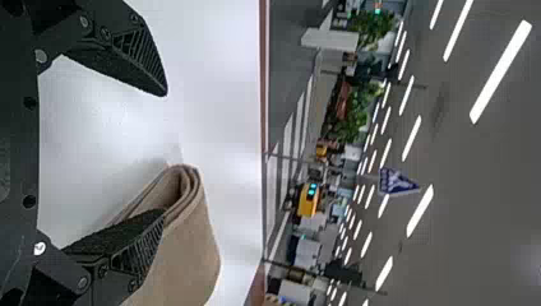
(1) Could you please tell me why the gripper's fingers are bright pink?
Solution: The gripper's fingers are actually black, not bright pink.
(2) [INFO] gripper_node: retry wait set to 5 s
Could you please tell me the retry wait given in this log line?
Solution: 5 s
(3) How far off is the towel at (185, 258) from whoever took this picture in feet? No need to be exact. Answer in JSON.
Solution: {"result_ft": 1}
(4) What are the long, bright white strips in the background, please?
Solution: Ceiling lights
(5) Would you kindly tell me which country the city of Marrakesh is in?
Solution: Marrakesh is in Morocco.
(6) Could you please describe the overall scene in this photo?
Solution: The view is turned sideways and shows black gripper fingers beside a folded piece of cloth on a pale surface. Behind it is a large indoor space with plants, some yellow equipment and a blue sign. Rows of bright strip lights run along the grey ceiling.
